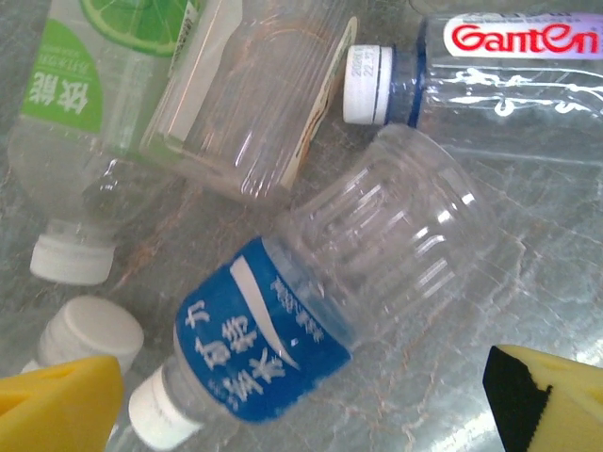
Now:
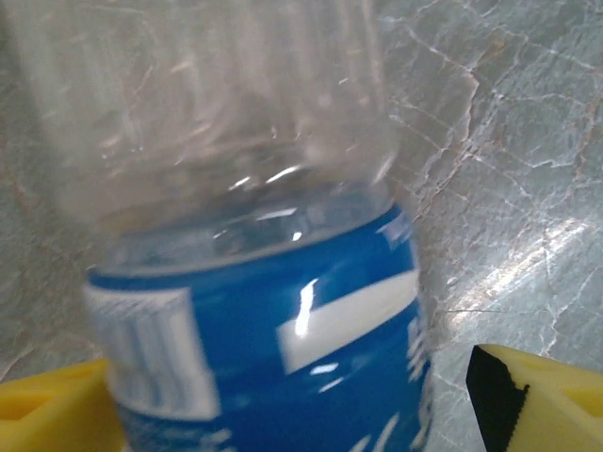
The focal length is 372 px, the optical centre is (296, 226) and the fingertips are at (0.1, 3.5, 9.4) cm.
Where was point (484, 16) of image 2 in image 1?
[528, 210]
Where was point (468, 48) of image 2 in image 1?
[519, 227]
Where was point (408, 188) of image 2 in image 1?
[479, 307]
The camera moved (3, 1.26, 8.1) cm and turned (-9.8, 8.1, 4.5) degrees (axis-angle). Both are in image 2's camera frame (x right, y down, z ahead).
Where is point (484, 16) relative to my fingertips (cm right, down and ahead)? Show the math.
Same point in image 1: (528, 210)
Lens distortion: small
Corrected for the turn = (528, 210) rotated by (9.8, -8.1, -4.5) degrees = (461, 133)
Parallax in y = 133 - 16 = 117 px
Pixels from centre = 133 - 226 = -93 px
Depth = (focal length * move down - pixels from centre * move ahead) / parallax = (372 * 1.26 - (-93) * 8.1) / 117 = (468.72 - (-753.3)) / 117 = 1222.02 / 117 = 10.4 cm
Right of the camera = (x - centre x) * depth / focal length = (484 - 296) * 10.4 / 372 = 5.3 cm
Down from the camera = (y - centre y) * depth / focal length = (16 - 226) * 10.4 / 372 = -5.9 cm
From the fingertips = (right, down, depth) - fingertips = (5.3, -5.9, 10.4) - (0.1, 3.5, 9.4) = (5.2, -9.4, 1.0) cm
Between the fingers? no
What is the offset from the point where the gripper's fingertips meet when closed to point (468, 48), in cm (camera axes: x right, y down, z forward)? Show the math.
Same point in image 1: (519, 227)
Lens distortion: small
Corrected for the turn = (519, 227) rotated by (9.8, -8.1, -4.5) degrees = (453, 150)
Parallax in y = 150 - 48 = 102 px
Pixels from centre = 150 - 226 = -76 px
Depth = (focal length * move down - pixels from centre * move ahead) / parallax = (372 * 1.26 - (-76) * 8.1) / 102 = (468.72 - (-615.6)) / 102 = 1084.32 / 102 = 10.6 cm
Right of the camera ~ 5.0 cm
Down from the camera ~ -5.2 cm
From the fingertips = (right, down, depth) - fingertips = (5.0, -5.2, 10.6) - (0.1, 3.5, 9.4) = (4.9, -8.7, 1.2) cm
Between the fingers? no
